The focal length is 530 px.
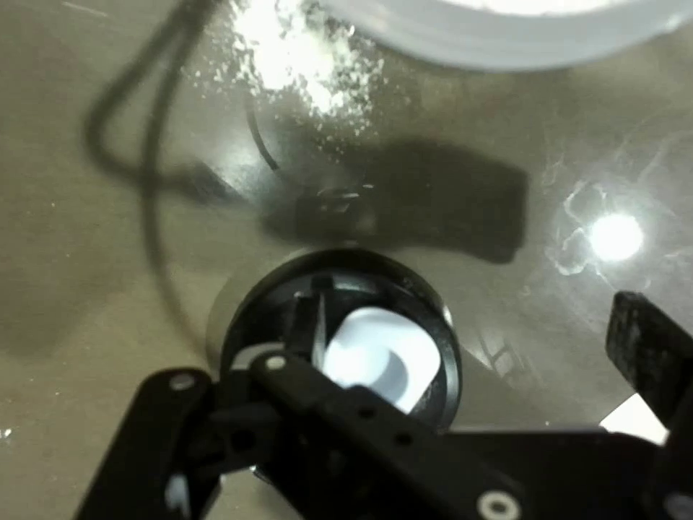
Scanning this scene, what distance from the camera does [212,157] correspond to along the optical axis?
200 mm

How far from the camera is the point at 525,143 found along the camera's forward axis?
19.2 cm

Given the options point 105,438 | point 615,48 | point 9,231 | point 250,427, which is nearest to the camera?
point 615,48

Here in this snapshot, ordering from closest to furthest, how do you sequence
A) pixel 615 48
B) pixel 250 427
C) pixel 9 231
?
pixel 615 48
pixel 250 427
pixel 9 231

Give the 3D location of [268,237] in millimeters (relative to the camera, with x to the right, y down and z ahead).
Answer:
(-30, -9, 208)

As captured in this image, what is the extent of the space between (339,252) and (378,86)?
0.208ft

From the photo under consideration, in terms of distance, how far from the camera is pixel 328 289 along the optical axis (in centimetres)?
19.1

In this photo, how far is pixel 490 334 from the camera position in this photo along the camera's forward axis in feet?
0.705

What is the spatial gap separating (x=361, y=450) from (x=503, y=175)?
0.140 meters

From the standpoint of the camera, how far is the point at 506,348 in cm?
21.6

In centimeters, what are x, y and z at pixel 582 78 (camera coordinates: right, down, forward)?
(8.4, -6.4, 18.4)

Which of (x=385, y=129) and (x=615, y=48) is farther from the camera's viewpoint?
(x=385, y=129)

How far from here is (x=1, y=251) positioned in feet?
0.709

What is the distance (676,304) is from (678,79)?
8.7 cm

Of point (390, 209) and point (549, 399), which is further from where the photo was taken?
point (549, 399)

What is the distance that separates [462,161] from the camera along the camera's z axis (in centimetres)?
19.5

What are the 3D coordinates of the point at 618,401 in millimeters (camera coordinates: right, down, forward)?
(116, 60, 221)

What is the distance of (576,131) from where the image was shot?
190mm

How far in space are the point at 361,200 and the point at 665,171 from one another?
114 millimetres

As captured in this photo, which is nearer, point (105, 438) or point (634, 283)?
point (634, 283)

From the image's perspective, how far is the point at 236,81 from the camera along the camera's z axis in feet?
0.629

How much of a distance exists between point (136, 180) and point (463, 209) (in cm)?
12.4

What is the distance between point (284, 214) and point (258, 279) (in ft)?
0.095
